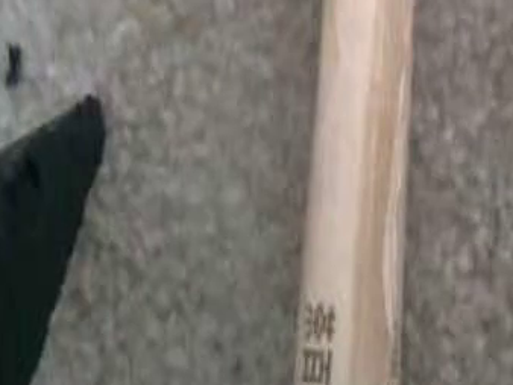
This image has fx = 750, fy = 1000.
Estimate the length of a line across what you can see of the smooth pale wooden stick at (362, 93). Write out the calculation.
Physical size ≈ 1.4 cm
Edge pixels: (318, 91), (409, 96)
Size in pixels = sqrt((409 - 318)^2 + (96 - 91)^2) = 91 px
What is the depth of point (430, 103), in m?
0.123
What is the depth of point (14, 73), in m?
0.125
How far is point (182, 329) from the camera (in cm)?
11.4
